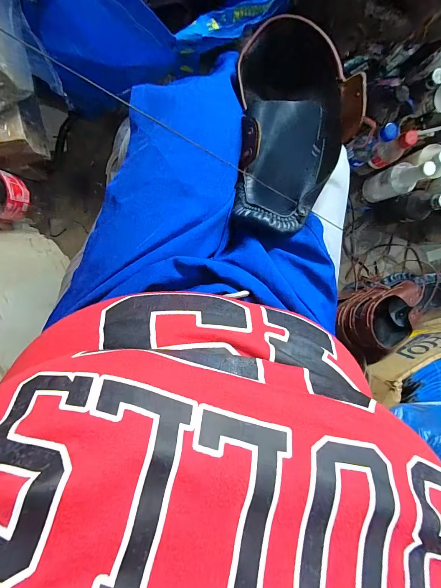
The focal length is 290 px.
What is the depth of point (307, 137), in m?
0.268
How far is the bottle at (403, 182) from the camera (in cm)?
67.9
